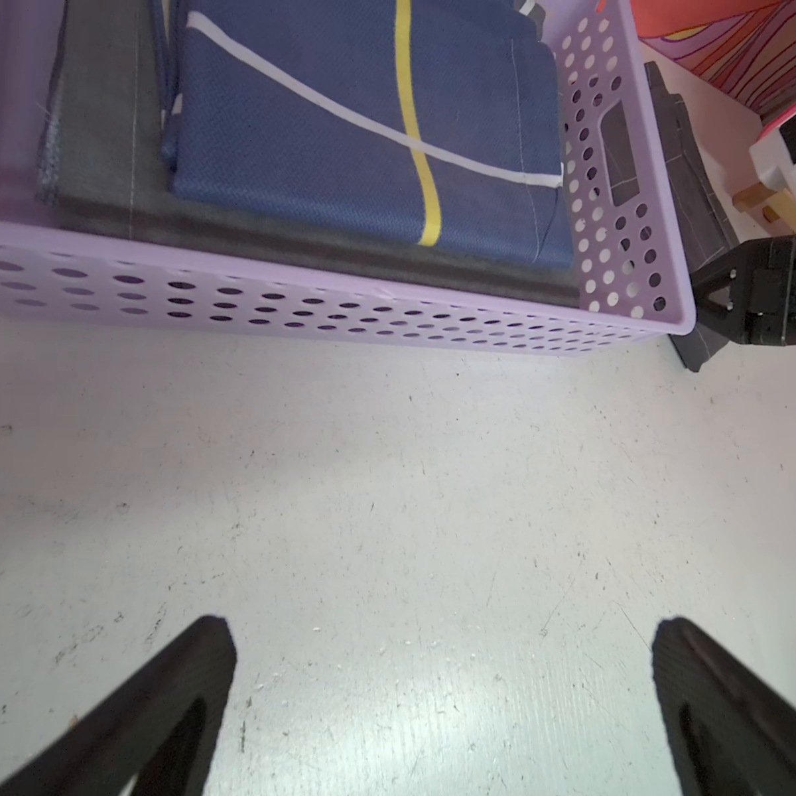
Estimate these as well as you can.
- the dark grey cloth at (105,178) L/R: Left
- depth to the dark grey cloth at (105,178): 15.5 centimetres
